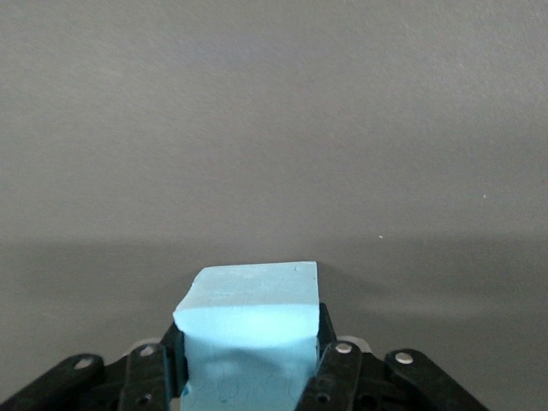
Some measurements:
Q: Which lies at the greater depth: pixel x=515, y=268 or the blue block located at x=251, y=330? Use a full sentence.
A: Of pixel x=515, y=268 and the blue block located at x=251, y=330, the one sitting further away is pixel x=515, y=268.
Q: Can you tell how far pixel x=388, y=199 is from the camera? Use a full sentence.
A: The range from the camera to pixel x=388, y=199 is 17.6 cm.
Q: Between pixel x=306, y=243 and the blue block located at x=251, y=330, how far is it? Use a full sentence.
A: As the crow flies, the blue block located at x=251, y=330 to pixel x=306, y=243 is 6.3 cm.
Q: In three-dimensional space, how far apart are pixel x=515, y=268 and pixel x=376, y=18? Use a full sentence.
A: Pixel x=515, y=268 and pixel x=376, y=18 are 15.0 cm apart.
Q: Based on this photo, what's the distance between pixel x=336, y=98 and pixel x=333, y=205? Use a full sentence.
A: The straight-line distance between pixel x=336, y=98 and pixel x=333, y=205 is 5.6 cm.
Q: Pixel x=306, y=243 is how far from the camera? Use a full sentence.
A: Relative to the camera, pixel x=306, y=243 sits at a depth of 18.2 cm.
